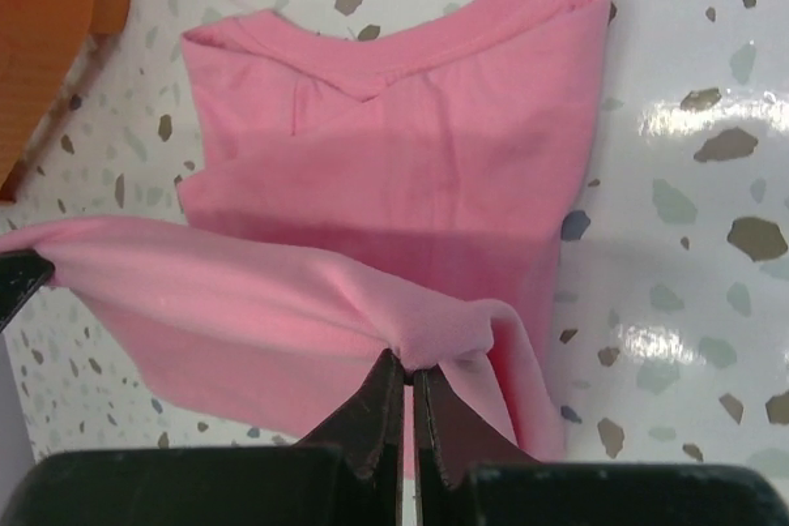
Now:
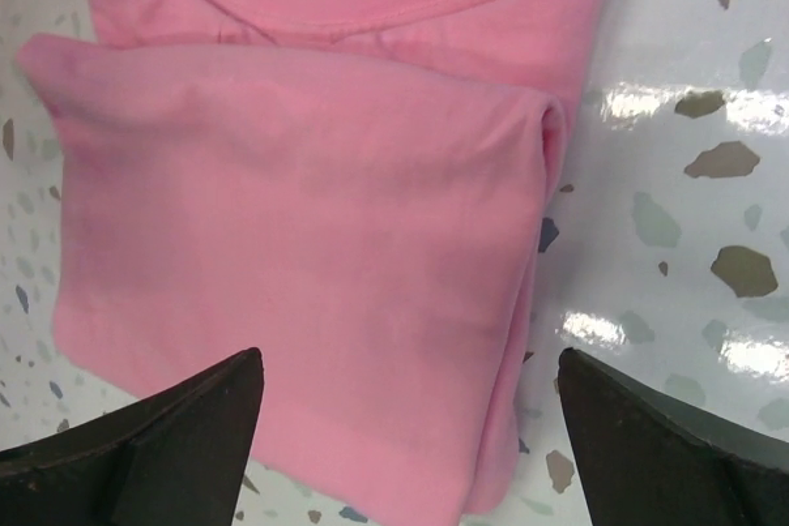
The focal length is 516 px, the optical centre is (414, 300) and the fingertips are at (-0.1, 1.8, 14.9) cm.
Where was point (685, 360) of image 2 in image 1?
[713, 324]
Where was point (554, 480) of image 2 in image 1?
[607, 447]
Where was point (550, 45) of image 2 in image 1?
[567, 66]
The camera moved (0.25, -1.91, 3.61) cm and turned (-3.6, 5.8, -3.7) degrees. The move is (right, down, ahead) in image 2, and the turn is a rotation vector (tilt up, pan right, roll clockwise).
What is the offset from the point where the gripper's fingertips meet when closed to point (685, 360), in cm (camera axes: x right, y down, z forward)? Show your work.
Same point in image 1: (713, 324)
Lens distortion: small
Corrected for the turn = (713, 324) rotated by (3.6, -5.8, 3.7) degrees = (645, 308)
Disparity in y = 308 - 360 = -52 px
Pixels from centre = 308 - 300 = 8 px
Depth = (focal length * move down - pixels from centre * move ahead) / disparity = (516 * (-1.91) - 8 * 3.61) / (-52) = (-985.56 - 28.88) / (-52) = -1014.44 / (-52) = 19.5 cm
Right of the camera = (x - centre x) * depth / focal length = (685 - 414) * 19.5 / 516 = 10.2 cm
Down from the camera = (y - centre y) * depth / focal length = (360 - 300) * 19.5 / 516 = 2.3 cm
Offset = (right, down, depth) - fingertips = (10.2, 2.3, 19.5) - (-0.1, 1.8, 14.9) = (10.3, 0.5, 4.6) cm
Between the fingers? no
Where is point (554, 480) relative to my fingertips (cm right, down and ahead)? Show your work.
Same point in image 1: (607, 447)
Lens distortion: small
Corrected for the turn = (607, 447) rotated by (3.6, -5.8, 3.7) degrees = (539, 418)
Disparity in y = 418 - 480 = -62 px
Pixels from centre = 418 - 300 = 118 px
Depth = (focal length * move down - pixels from centre * move ahead) / disparity = (516 * (-1.91) - 118 * 3.61) / (-62) = (-985.56 - 425.98) / (-62) = -1411.54 / (-62) = 22.8 cm
Right of the camera = (x - centre x) * depth / focal length = (554 - 414) * 22.8 / 516 = 6.2 cm
Down from the camera = (y - centre y) * depth / focal length = (480 - 300) * 22.8 / 516 = 8.0 cm
Offset = (right, down, depth) - fingertips = (6.2, 8.0, 22.8) - (-0.1, 1.8, 14.9) = (6.3, 6.2, 7.9) cm
Between the fingers? no
